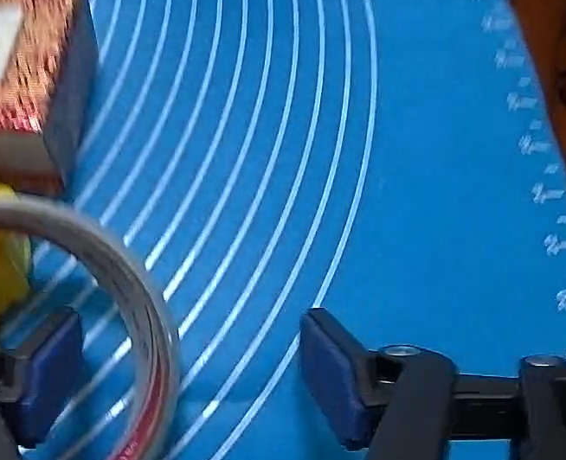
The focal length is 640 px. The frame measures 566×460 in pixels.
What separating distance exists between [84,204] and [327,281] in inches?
3.04

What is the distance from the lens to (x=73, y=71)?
7.36 inches

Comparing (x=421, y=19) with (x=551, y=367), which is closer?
(x=551, y=367)

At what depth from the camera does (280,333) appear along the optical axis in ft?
0.60

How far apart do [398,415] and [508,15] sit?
218 millimetres

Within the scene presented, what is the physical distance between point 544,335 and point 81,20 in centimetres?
17.6

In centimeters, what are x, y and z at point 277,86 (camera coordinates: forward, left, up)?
(21.9, 0.2, 4.9)

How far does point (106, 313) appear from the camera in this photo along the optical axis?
0.18 metres

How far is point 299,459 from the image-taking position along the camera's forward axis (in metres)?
0.17

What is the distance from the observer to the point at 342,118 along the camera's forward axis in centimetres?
21.6

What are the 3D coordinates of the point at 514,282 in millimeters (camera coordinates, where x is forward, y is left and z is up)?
(198, -74, -17)

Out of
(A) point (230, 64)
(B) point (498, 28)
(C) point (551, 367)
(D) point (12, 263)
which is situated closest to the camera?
(C) point (551, 367)

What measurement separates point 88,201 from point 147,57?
2.35 inches

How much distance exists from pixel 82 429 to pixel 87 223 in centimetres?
5.7

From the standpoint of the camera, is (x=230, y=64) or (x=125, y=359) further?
(x=230, y=64)

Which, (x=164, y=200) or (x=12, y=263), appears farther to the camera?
(x=164, y=200)

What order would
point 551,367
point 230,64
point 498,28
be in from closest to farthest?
point 551,367 → point 230,64 → point 498,28

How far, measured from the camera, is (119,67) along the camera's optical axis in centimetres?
21.5

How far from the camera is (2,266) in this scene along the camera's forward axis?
0.525 feet

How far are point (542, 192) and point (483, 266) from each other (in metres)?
0.04

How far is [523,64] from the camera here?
239 mm

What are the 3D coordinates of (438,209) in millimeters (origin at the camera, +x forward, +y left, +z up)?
(206, -50, 6)

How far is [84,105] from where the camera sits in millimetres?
202
